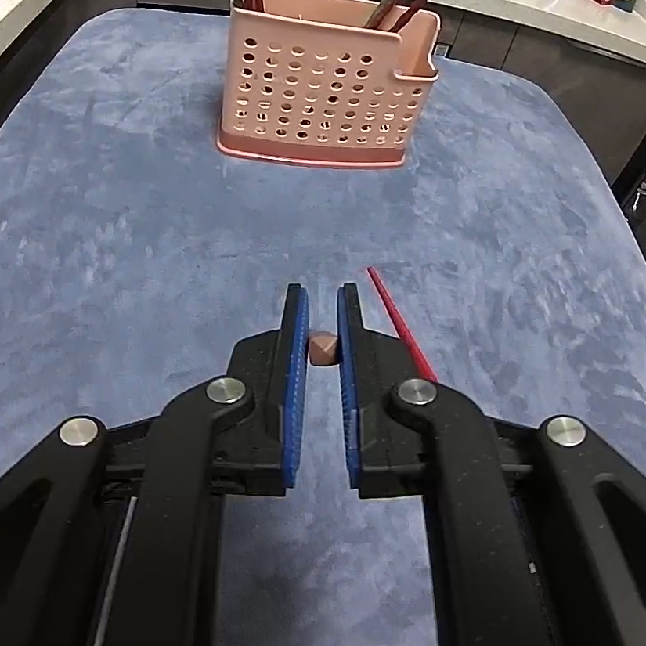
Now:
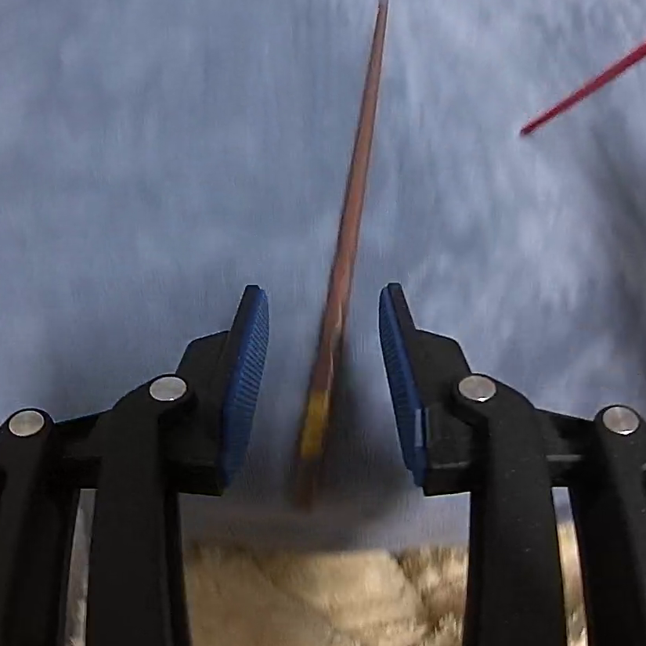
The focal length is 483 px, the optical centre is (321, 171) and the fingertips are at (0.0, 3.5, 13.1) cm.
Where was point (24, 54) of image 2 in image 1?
[50, 387]
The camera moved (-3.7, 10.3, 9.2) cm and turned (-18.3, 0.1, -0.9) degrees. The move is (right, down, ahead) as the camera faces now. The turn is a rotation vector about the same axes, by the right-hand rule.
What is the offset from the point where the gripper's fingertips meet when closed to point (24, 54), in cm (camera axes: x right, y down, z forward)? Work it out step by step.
Match in image 1: (50, 387)
Lens distortion: too large to triangulate
Depth by eye: about 18.5 cm
Right of the camera: about -13.5 cm
Down from the camera: about -5.3 cm
From the fingertips = (right, down, depth) - fingertips = (-13.5, -5.3, 18.5) - (0.0, 3.5, 13.1) = (-13.5, -8.8, 5.4) cm
Between the fingers? no
